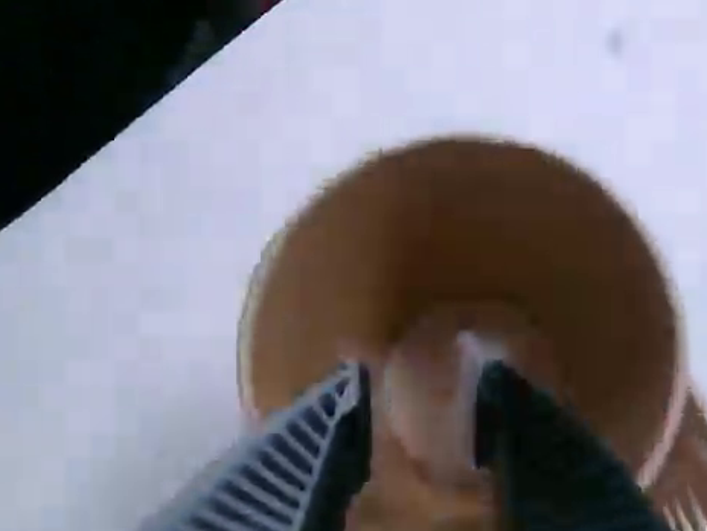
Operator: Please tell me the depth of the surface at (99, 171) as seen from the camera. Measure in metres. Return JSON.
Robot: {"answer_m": 0.305}
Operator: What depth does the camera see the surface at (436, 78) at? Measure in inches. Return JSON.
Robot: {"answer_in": 11.5}
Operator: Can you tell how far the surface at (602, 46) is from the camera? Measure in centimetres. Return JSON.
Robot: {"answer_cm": 28.3}
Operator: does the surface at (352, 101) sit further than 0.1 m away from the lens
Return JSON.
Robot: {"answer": true}
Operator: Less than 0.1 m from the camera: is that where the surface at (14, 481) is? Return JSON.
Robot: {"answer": false}
